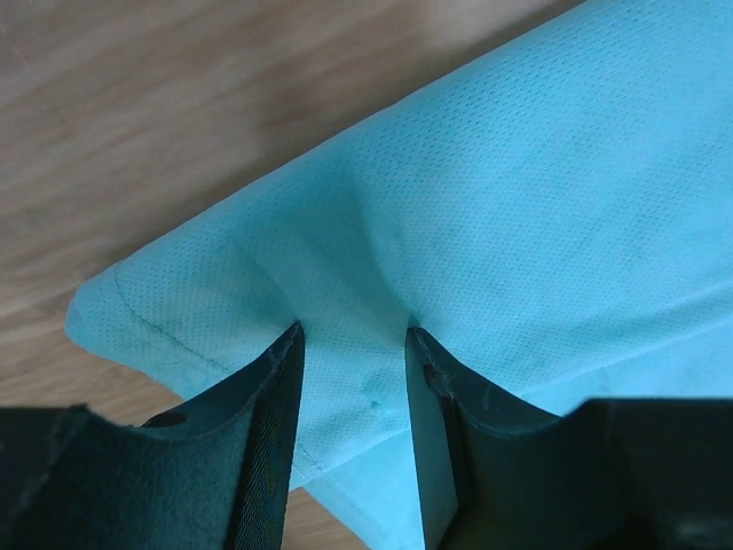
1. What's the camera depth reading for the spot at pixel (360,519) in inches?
8.6
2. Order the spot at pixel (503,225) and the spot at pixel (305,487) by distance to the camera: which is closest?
spot at pixel (503,225)
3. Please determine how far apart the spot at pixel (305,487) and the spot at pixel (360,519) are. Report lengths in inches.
1.7
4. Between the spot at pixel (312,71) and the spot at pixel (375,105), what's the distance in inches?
0.7
